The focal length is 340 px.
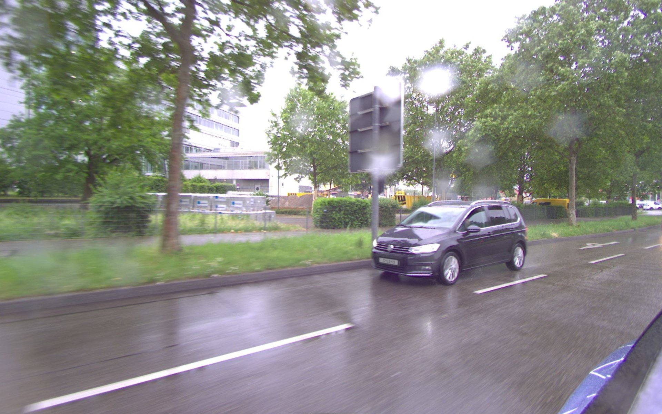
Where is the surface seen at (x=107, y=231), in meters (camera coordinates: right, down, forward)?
(-8.82, 1.11, 13.80)

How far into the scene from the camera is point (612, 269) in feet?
27.3

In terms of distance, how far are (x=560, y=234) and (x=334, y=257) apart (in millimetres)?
13188

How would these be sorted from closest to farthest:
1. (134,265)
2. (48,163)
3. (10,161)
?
(134,265) < (48,163) < (10,161)

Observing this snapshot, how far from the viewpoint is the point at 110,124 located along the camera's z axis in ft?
34.3

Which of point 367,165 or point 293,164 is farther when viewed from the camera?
point 293,164

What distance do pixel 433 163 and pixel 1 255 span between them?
25044 mm

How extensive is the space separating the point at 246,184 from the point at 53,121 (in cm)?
5369

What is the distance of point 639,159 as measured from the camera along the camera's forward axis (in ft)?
94.0

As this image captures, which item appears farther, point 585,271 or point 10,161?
point 10,161

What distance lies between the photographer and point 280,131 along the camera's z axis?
105 feet

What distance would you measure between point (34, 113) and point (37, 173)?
4596mm

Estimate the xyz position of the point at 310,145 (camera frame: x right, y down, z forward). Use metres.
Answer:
(-1.52, -5.13, 31.44)

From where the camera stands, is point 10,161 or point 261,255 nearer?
point 261,255

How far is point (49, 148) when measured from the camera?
16873 mm

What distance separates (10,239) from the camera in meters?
11.9

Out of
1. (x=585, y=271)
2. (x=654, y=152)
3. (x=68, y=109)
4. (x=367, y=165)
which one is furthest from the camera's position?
(x=654, y=152)

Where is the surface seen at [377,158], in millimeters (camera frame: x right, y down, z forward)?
(1663, -1408, 11262)

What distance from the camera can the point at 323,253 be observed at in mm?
8703

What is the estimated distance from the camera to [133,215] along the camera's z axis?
558 inches

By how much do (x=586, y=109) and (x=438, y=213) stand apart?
17258mm

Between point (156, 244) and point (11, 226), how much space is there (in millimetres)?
8921

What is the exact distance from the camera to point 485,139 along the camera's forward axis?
2409 cm
